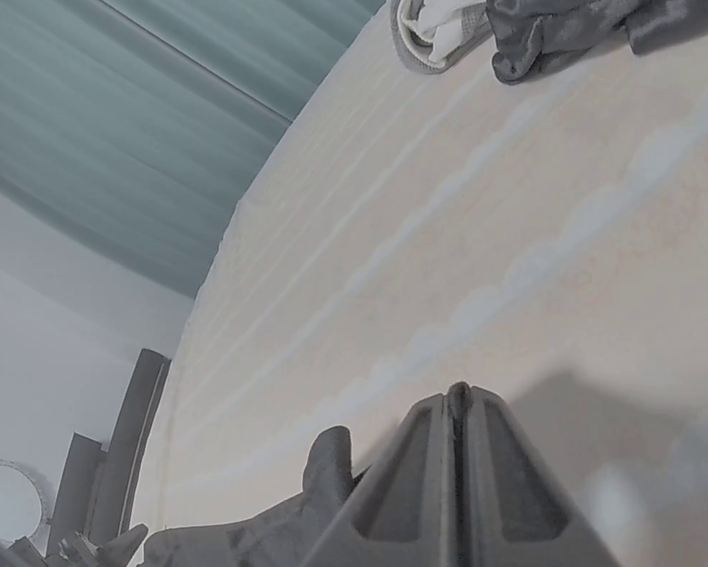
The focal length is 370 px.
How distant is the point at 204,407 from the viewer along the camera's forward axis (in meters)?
0.526

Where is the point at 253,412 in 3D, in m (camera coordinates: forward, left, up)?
(0.326, 0.088, -0.111)

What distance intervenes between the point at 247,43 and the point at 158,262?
159.3 cm

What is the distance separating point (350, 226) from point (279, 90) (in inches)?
57.56

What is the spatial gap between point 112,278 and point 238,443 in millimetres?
2568

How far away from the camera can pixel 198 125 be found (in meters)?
1.644

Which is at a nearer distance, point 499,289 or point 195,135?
point 499,289

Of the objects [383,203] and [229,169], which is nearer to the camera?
[383,203]

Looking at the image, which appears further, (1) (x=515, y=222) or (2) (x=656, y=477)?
(1) (x=515, y=222)

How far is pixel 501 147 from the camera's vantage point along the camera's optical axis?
15.9cm

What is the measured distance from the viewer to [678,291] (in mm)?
72

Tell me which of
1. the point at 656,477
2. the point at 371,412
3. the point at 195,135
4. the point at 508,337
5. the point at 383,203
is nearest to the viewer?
the point at 656,477

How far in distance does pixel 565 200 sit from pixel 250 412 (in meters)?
0.311

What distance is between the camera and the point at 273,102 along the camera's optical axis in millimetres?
1532

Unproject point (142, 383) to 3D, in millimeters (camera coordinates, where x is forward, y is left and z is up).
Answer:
(2239, 1302, -635)

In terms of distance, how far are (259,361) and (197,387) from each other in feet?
1.122

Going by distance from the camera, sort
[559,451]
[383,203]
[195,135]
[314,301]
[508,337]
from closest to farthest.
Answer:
[559,451] < [508,337] < [383,203] < [314,301] < [195,135]

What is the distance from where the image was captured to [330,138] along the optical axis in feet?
1.700

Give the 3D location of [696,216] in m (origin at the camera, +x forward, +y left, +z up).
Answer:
(0.071, -0.089, 0.014)

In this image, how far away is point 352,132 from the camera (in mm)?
423

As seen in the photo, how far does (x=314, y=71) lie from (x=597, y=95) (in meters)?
1.548

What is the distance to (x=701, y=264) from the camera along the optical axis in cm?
6.8

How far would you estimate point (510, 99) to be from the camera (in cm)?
16.6
